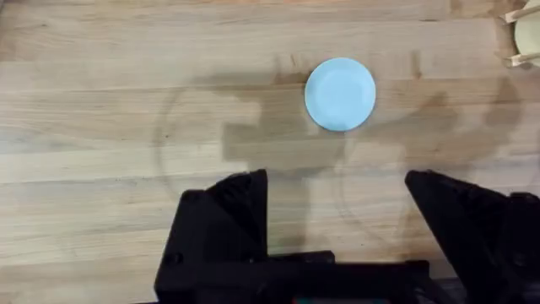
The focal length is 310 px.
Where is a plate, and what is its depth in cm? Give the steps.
Location: (340, 85)
Edges: (340, 58), (340, 131)
Size in the image = 131 - 58 = 73 px
Real size: about 11.4 cm
Distance = focal length * real size / size in the image = 310 * 11.4 / 73 = 48.4 cm
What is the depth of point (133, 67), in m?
0.470
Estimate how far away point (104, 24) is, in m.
0.458
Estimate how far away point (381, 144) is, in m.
0.515
